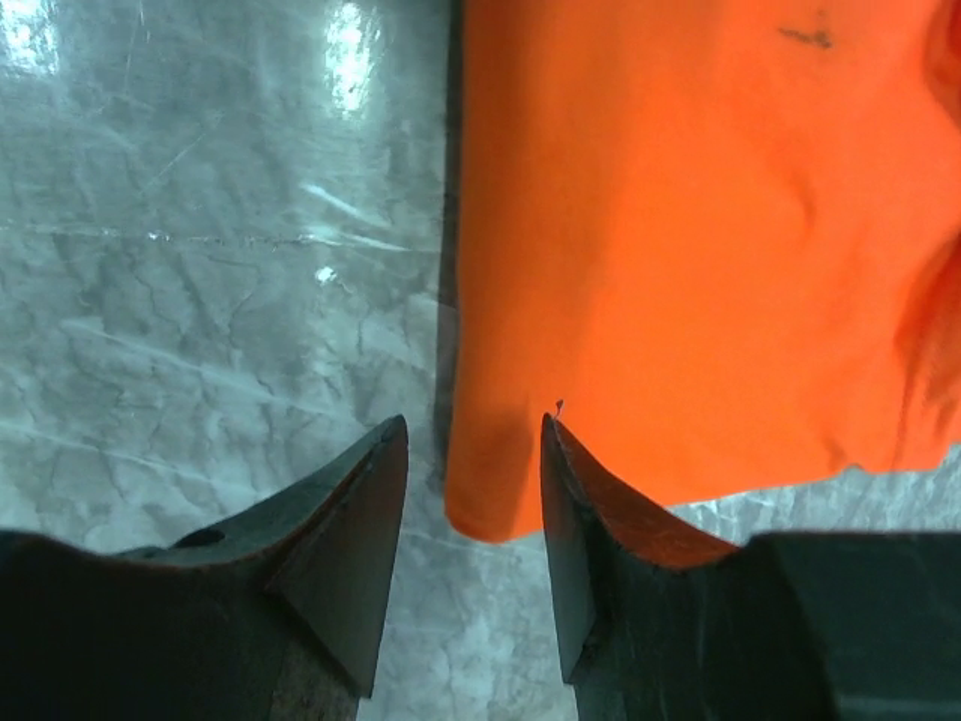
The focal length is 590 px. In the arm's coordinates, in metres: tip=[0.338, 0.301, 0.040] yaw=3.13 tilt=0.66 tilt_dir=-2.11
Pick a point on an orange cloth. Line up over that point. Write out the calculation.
Orange cloth: pixel (709, 256)
Where the gripper would land: (447, 400)
Error right in the image: about 0.077 m
Error up in the image: about 0.039 m
Image right, in the arm's axes = (cos(yaw), sin(yaw)) = (cos(3.13), sin(3.13)) = (-1.000, 0.012)
Image up, in the arm's axes = (-sin(yaw), cos(yaw)) = (-0.012, -1.000)
Move = error right * image right + error up * image up = 0.077 * (-1.000, 0.012) + 0.039 * (-0.012, -1.000) = (-0.077, -0.038) m
New position = tip + move = (0.338, 0.301) + (-0.077, -0.038) = (0.261, 0.263) m
Length of the move = sqrt((-0.077)^2 + (-0.038)^2) = 0.086 m
Already lined up (within 0.02 m)? 0.086 >= 0.02, so no
